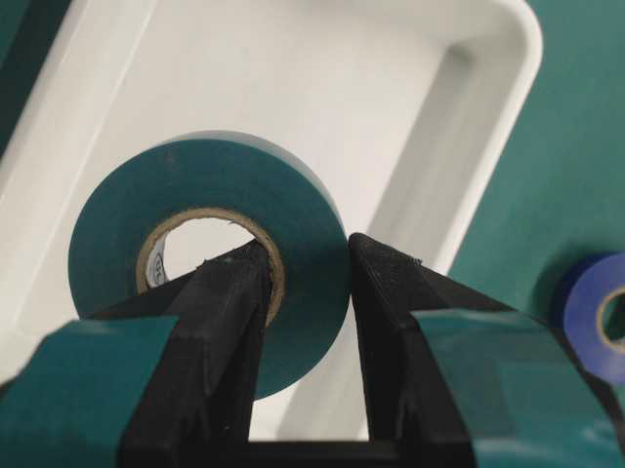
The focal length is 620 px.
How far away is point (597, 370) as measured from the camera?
1.149 ft

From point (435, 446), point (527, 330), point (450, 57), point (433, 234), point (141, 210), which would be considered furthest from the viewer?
point (450, 57)

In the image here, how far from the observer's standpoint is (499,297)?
0.361 m

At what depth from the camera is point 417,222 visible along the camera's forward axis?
33.9 centimetres

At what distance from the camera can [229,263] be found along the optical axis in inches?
5.17

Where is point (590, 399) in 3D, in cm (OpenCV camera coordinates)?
(3.6, 2.1, 7.7)

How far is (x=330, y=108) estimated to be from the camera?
34.6 centimetres

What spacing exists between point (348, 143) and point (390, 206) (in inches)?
1.67

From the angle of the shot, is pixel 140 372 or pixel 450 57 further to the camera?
pixel 450 57

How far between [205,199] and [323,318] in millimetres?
42

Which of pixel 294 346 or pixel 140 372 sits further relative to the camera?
pixel 294 346

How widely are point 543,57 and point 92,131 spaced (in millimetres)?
256

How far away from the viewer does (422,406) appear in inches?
3.17

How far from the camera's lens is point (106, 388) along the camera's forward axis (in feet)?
0.269

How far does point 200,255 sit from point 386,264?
21.9 cm

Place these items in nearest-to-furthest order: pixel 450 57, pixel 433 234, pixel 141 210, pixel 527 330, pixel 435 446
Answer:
1. pixel 435 446
2. pixel 527 330
3. pixel 141 210
4. pixel 433 234
5. pixel 450 57

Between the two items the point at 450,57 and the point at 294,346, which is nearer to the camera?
the point at 294,346

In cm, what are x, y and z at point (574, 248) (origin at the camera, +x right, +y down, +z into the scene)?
(15.9, 1.1, 36.3)

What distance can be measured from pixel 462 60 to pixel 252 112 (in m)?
0.122

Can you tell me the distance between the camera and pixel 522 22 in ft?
1.026

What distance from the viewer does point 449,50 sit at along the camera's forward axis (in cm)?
34.9

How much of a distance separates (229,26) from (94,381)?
0.287m

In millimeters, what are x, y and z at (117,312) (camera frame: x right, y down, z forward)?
(-30, 14, 102)
